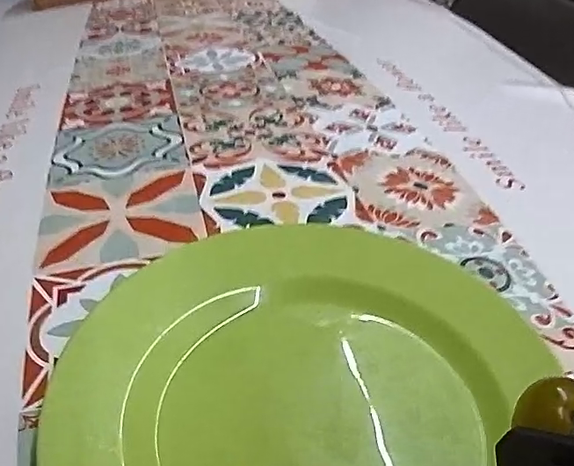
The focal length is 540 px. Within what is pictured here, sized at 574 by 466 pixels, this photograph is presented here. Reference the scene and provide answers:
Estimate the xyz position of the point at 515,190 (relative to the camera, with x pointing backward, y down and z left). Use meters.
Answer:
(-0.385, -0.040, -0.171)

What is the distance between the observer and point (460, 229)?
33.2cm

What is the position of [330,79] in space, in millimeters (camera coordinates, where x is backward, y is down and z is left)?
(-528, -156, -44)

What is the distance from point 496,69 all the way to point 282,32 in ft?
0.890

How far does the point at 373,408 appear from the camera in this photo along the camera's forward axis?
21.1 cm

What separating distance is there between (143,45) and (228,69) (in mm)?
141

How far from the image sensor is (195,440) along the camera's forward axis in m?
0.192

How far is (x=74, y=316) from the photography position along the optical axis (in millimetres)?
251

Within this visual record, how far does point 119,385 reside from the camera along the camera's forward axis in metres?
0.200

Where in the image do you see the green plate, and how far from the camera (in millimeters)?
(268, 396), 212 millimeters

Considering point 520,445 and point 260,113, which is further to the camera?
point 260,113

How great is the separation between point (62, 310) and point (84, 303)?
0.012 m

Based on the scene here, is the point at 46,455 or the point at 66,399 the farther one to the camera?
the point at 66,399

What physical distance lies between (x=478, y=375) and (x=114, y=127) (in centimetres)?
33.4

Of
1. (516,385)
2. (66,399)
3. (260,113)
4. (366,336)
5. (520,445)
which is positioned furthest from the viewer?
(260,113)

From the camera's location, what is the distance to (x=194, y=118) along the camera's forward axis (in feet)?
1.424

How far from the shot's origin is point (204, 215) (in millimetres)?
323

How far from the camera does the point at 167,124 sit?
42.3cm
